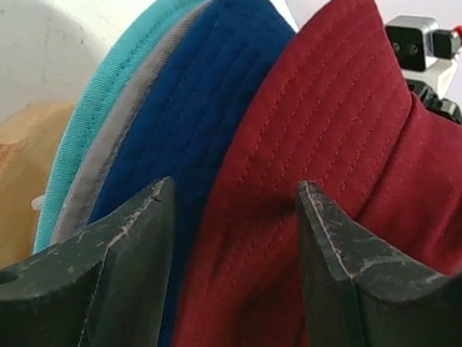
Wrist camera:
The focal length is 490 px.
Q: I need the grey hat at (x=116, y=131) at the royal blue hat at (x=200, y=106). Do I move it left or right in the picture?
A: right
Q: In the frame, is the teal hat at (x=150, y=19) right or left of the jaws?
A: left
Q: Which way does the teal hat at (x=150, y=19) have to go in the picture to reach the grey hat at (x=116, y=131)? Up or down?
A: down
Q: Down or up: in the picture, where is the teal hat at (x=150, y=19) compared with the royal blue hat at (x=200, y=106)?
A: up
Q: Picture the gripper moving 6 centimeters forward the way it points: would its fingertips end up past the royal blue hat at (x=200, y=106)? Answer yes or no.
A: yes
